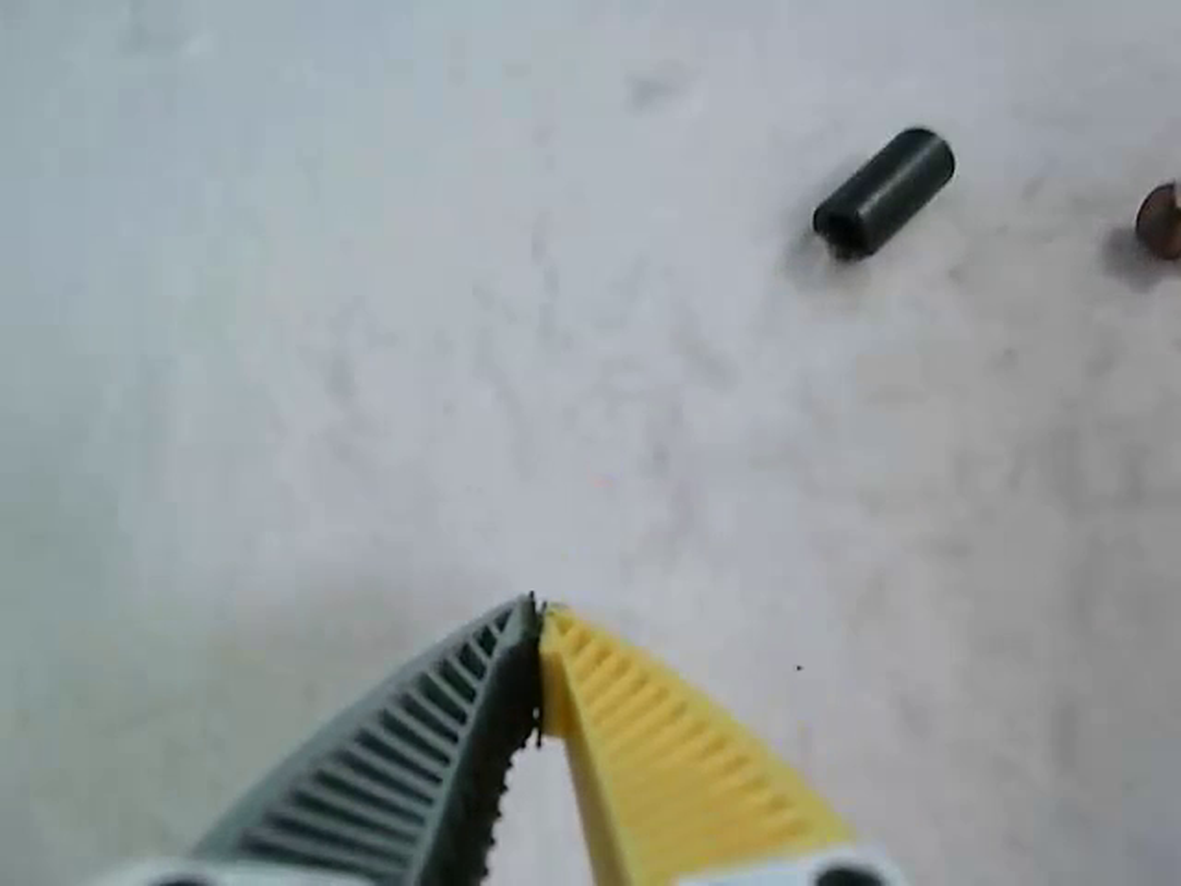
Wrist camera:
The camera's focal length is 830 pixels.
Judging from the image, the sleeve is about 0.036 metres long.
The breadth of the sleeve is about 0.017 metres.
The distance from the camera to the sleeve is 0.195 metres.
